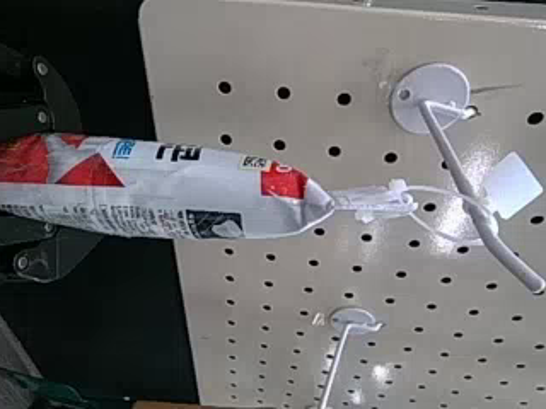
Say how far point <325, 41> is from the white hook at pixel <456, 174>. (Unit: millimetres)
81 mm

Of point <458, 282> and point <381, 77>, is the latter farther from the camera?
no

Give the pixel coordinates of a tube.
<188, 191>

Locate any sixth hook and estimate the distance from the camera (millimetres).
can't see any sixth hook

